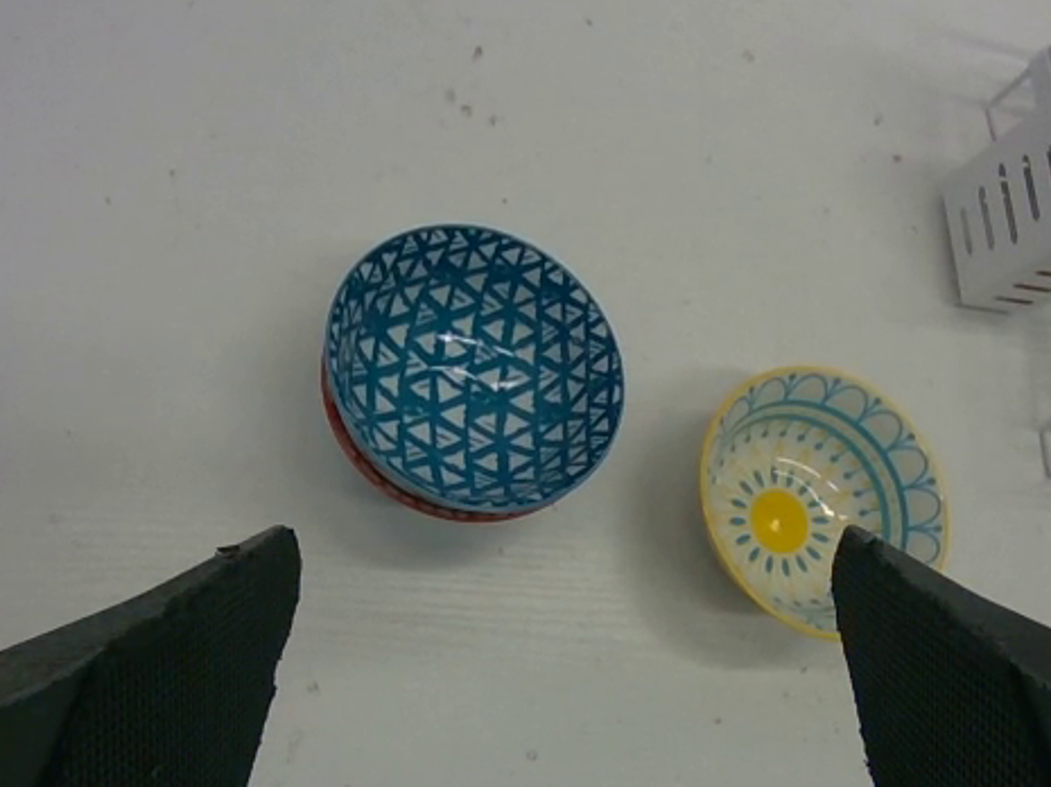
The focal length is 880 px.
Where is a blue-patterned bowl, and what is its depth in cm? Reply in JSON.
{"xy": [473, 367], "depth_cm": 38.3}
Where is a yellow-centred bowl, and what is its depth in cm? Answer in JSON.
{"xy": [821, 489], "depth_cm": 43.2}
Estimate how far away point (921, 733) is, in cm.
10.5
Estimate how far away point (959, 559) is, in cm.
45.8
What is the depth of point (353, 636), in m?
0.356
